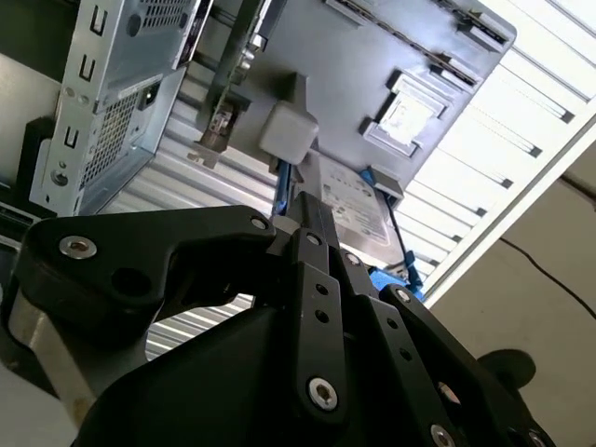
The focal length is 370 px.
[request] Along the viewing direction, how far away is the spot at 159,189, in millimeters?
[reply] ~392 millimeters.
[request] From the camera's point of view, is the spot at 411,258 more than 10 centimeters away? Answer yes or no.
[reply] Yes.
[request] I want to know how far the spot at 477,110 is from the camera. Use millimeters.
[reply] ~345 millimeters.
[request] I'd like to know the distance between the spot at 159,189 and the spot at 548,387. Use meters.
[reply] ~2.209 meters.
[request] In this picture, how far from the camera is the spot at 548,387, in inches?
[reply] ~72.5 inches.
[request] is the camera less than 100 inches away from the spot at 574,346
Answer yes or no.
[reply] Yes.
